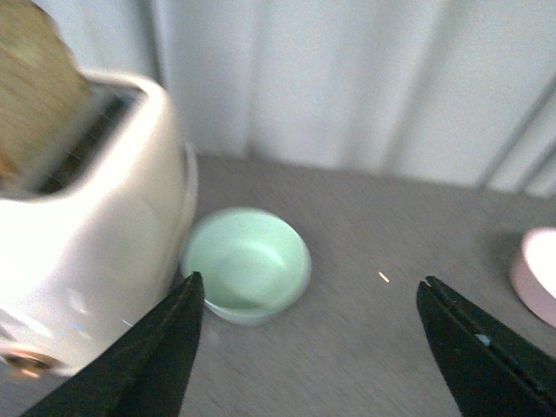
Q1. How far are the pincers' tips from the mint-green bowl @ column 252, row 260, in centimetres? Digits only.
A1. 28.8

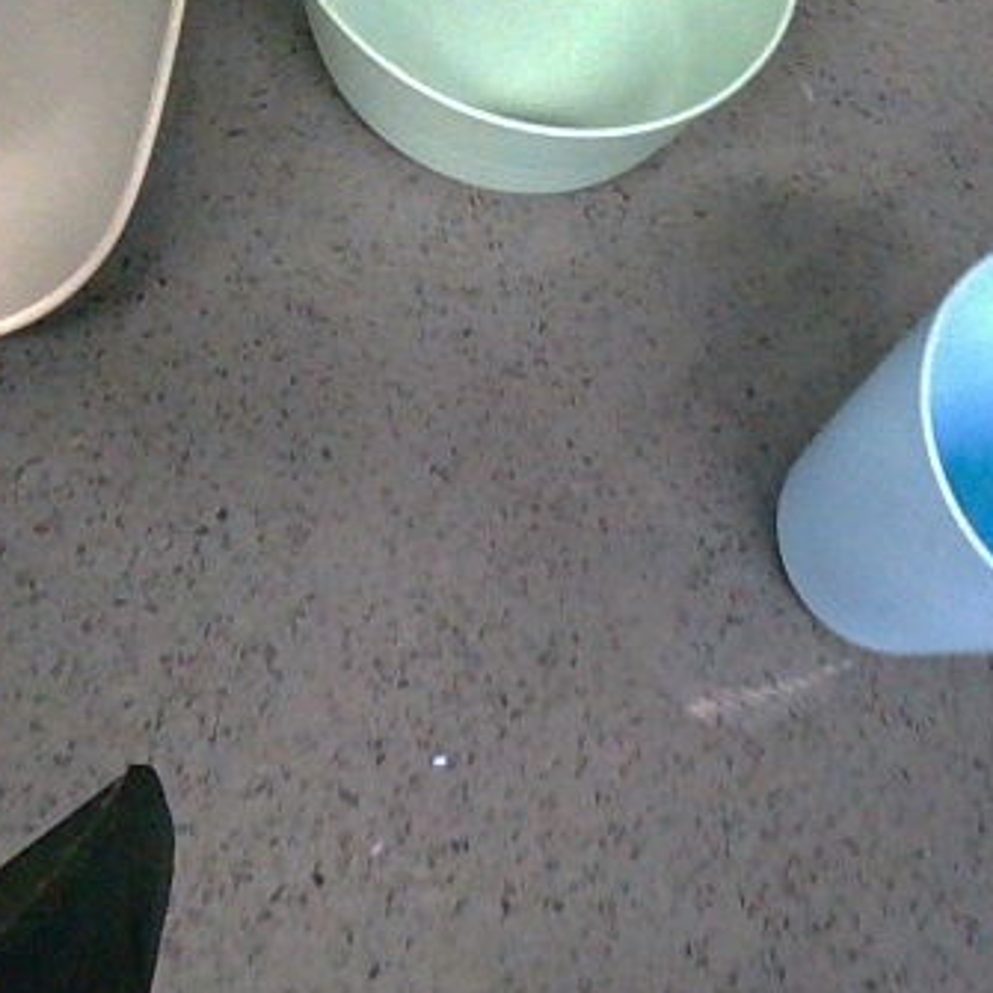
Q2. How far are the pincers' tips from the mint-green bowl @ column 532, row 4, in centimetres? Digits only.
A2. 26.1

